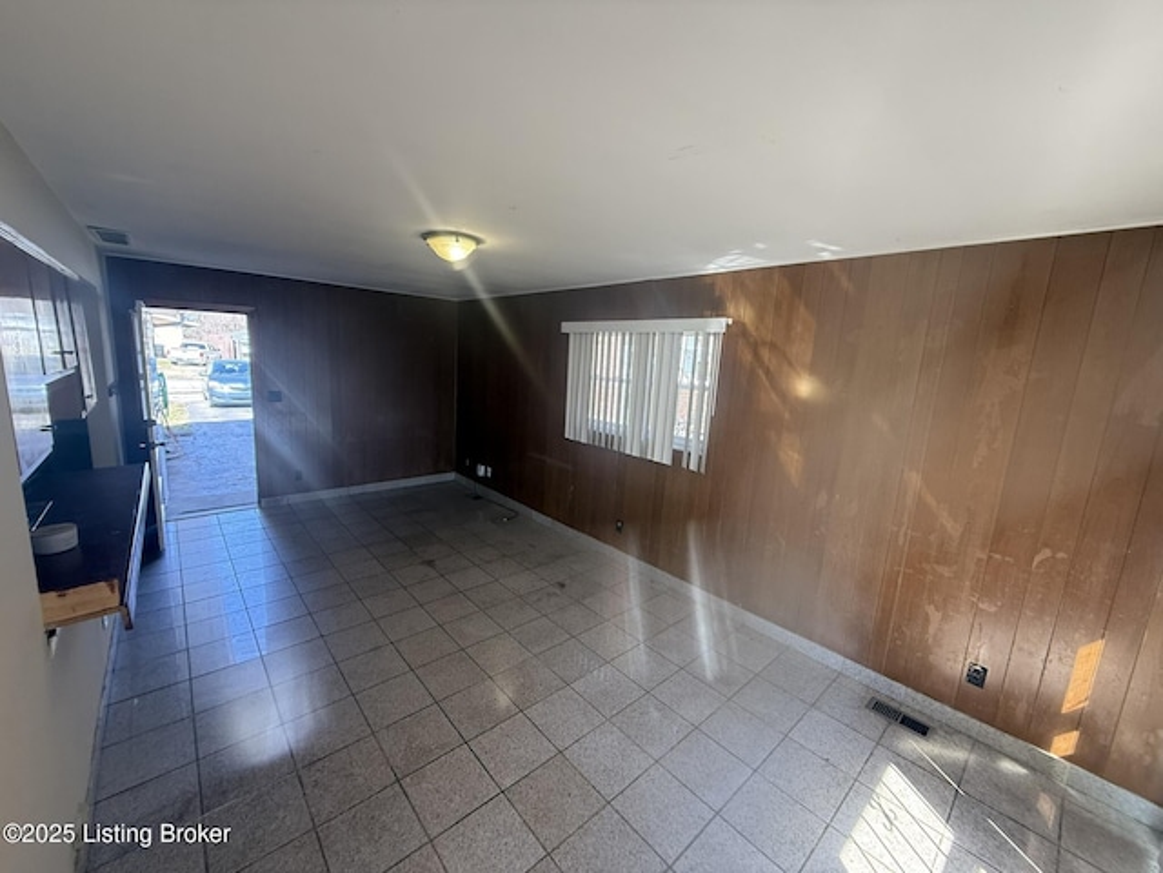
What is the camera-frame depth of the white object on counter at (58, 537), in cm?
135.4
